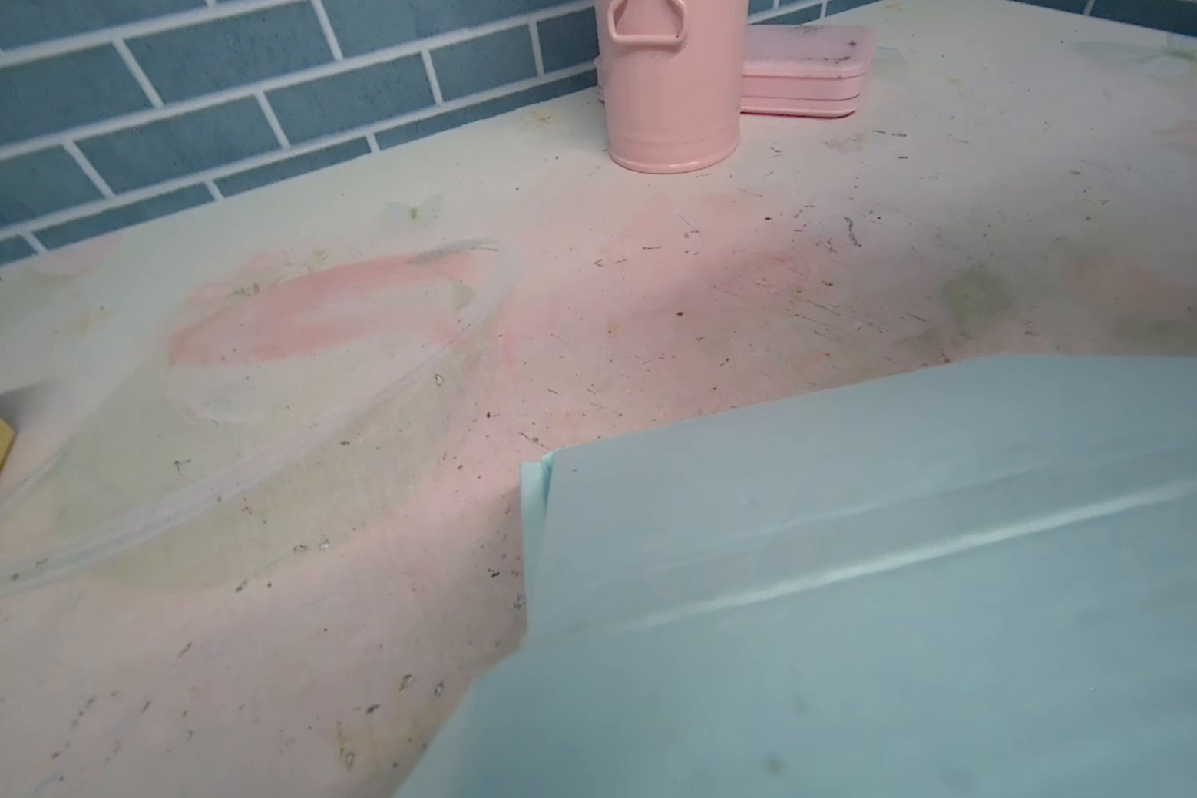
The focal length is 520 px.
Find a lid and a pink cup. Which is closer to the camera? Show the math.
Lid: at (830, 53), depth ≈ 36.1 cm
Pink cup: at (671, 11), depth ≈ 28.1 cm
Compare the depths: 28.1 < 36.1
Answer: pink cup
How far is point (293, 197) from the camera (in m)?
0.379
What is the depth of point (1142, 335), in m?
0.218
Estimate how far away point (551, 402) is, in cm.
22.6
